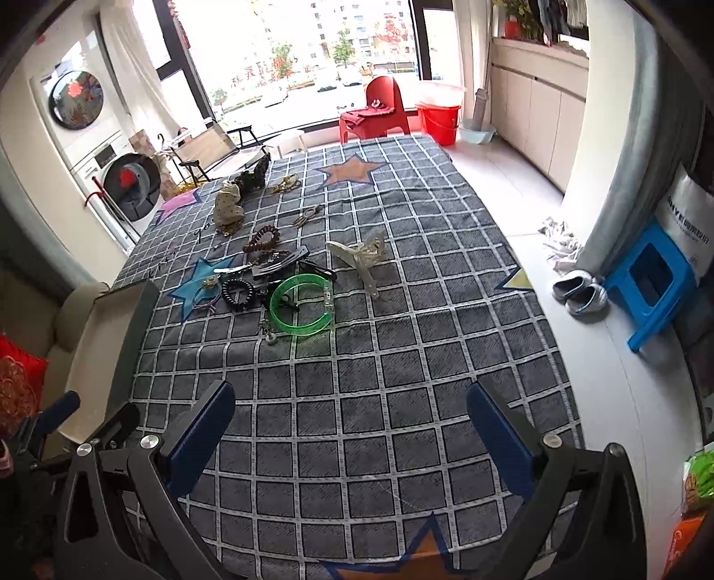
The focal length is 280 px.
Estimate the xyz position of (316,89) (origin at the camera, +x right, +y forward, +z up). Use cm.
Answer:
(-26.0, 164.9, 169.1)

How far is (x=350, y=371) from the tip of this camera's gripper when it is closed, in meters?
0.133

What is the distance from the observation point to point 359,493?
19.1cm

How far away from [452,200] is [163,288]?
1.652 feet

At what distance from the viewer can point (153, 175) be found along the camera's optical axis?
4.739 ft

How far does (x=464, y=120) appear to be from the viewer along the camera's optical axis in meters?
1.558

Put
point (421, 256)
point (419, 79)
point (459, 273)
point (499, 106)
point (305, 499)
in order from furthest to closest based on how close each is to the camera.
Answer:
point (419, 79) → point (499, 106) → point (421, 256) → point (459, 273) → point (305, 499)

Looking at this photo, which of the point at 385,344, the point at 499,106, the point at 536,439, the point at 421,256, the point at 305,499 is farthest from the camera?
the point at 499,106

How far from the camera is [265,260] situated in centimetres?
37.8

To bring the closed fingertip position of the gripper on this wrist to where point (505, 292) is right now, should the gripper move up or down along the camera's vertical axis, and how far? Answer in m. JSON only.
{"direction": "up", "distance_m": 0.050}

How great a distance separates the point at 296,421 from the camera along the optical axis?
23.9 cm

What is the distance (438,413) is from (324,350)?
0.418ft

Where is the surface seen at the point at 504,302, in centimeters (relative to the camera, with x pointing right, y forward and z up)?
(17.0, 26.6, 0.3)

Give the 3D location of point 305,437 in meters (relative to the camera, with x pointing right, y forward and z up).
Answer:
(-0.041, 0.229, -0.121)

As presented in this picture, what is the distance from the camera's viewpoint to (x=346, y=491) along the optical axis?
19.4cm

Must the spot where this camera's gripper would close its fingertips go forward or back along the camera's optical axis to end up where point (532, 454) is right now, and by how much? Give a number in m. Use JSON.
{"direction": "back", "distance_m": 0.073}

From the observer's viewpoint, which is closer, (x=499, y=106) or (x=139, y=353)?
(x=139, y=353)

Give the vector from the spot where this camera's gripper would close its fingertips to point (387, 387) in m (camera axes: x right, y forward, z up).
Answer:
(0.034, 0.115, -0.039)

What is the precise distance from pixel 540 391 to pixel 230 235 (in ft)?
1.630

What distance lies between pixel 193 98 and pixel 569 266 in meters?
2.702

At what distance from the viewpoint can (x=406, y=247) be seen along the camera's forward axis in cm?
34.1

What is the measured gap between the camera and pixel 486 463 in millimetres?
184

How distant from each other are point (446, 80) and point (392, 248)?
207.4cm

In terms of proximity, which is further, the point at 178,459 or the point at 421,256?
the point at 421,256

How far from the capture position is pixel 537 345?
0.749 ft

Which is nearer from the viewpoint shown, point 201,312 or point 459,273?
point 459,273

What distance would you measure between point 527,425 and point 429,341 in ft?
0.640
